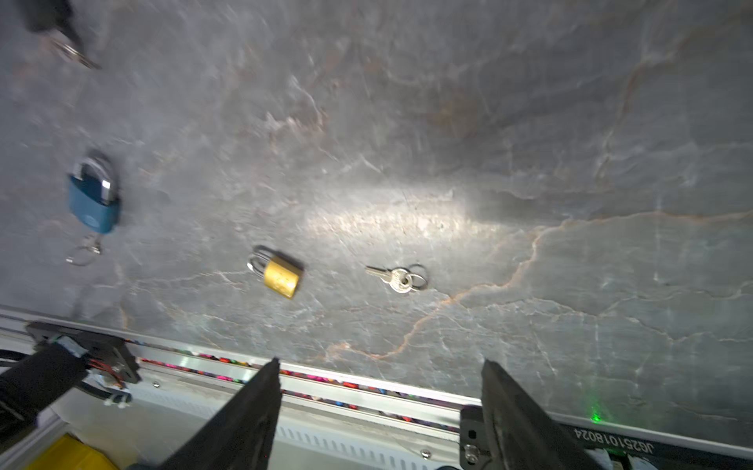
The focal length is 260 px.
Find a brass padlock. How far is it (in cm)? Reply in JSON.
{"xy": [279, 273], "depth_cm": 18.8}
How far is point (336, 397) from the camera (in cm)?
25.2
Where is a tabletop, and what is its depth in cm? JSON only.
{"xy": [530, 122], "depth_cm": 12.0}
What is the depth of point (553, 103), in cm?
11.5
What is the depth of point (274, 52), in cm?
13.8
